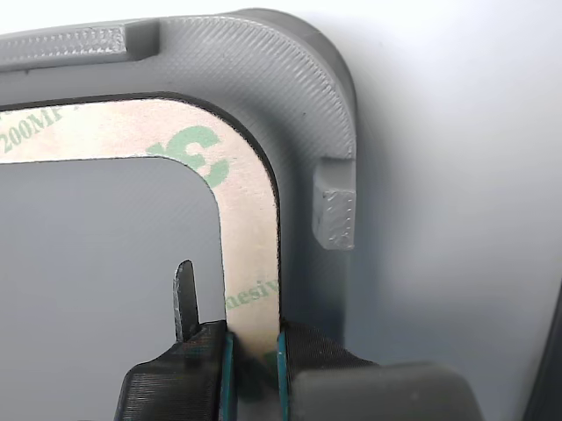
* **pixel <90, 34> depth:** 10.6 cm
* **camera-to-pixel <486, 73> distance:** 17.1 cm
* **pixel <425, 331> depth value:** 20.8 cm
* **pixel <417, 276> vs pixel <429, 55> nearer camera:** pixel <429, 55>
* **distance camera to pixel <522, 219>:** 18.8 cm
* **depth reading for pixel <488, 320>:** 20.4 cm
